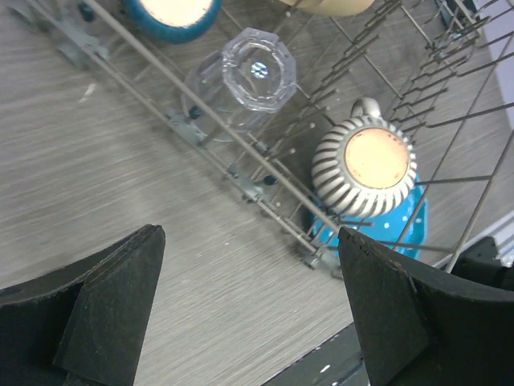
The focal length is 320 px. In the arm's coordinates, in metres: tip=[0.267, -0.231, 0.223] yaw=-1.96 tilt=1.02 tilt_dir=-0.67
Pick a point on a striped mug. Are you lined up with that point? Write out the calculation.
Striped mug: pixel (353, 189)
Going straight down, the gripper lands at: (173, 227)
Offset right in the picture ≈ 0.137 m
Offset up in the picture ≈ 0.034 m
Picture right, in the arm's axes = (cos(yaw), sin(yaw)) = (cos(-1.96), sin(-1.96)) = (-0.379, -0.925)
Picture up, in the arm's axes = (-sin(yaw), cos(yaw)) = (0.925, -0.379)
Move = offset right · picture right + offset up · picture up = 0.137 · (-0.379, -0.925) + 0.034 · (0.925, -0.379) = (-0.020, -0.140) m
Goal = tip + move = (0.267, -0.231) + (-0.020, -0.140) = (0.247, -0.371) m
Length of the move = √((-0.020)² + (-0.140)²) = 0.141 m
Lined up (within 0.02 m)? 0.141 ≥ 0.02, so no
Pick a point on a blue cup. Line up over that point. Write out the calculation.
Blue cup: pixel (173, 24)
Going straight down, the gripper lands at: (173, 227)
Offset right in the picture ≈ -0.022 m
Offset up in the picture ≈ 0.157 m
Picture right, in the arm's axes = (cos(yaw), sin(yaw)) = (cos(-1.96), sin(-1.96)) = (-0.379, -0.925)
Picture up, in the arm's axes = (-sin(yaw), cos(yaw)) = (0.925, -0.379)
Move = offset right · picture right + offset up · picture up = -0.022 · (-0.379, -0.925) + 0.157 · (0.925, -0.379) = (0.154, -0.039) m
Goal = tip + move = (0.267, -0.231) + (0.154, -0.039) = (0.421, -0.270) m
Length of the move = √(0.154² + (-0.039)²) = 0.159 m
Lined up before moving (within 0.02 m)? 0.159 ≥ 0.02, so no
